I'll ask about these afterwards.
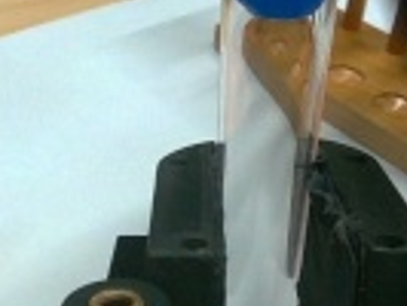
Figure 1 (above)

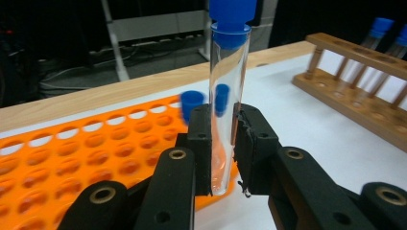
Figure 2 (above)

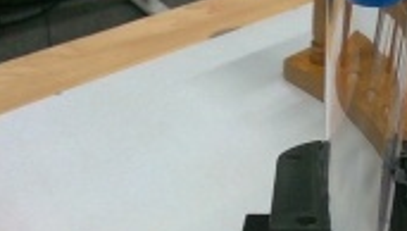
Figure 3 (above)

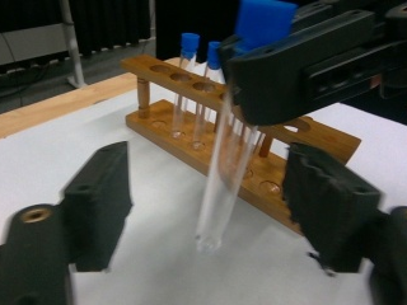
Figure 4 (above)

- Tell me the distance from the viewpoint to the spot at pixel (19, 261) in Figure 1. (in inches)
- 9.4 in.
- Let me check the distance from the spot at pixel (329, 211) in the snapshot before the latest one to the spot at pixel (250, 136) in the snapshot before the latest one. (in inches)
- 8.8 in.
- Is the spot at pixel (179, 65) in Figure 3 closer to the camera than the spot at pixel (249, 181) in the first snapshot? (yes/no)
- No.
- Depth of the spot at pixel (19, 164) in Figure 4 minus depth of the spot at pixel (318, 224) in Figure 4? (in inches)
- 7.8 in.
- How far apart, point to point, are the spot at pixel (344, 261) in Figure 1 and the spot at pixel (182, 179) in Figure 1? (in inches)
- 1.0 in.
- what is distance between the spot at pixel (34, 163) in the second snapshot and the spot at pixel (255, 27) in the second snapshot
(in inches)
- 106.8 in.
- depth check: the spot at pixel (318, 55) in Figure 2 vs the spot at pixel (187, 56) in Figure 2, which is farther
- The spot at pixel (187, 56) in Figure 2.
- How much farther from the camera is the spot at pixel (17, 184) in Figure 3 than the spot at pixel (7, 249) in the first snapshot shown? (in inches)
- 1.7 in.
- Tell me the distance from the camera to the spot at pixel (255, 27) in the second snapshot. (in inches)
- 99.4 in.
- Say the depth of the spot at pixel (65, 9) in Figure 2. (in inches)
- 48.1 in.
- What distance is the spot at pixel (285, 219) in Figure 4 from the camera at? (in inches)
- 9.6 in.
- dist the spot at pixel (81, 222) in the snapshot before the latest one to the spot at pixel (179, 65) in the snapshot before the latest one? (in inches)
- 5.8 in.
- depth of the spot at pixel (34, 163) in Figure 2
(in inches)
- 7.0 in.
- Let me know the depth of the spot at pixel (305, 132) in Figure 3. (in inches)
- 11.8 in.
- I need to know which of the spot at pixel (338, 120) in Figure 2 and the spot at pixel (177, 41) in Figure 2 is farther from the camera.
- The spot at pixel (177, 41) in Figure 2.
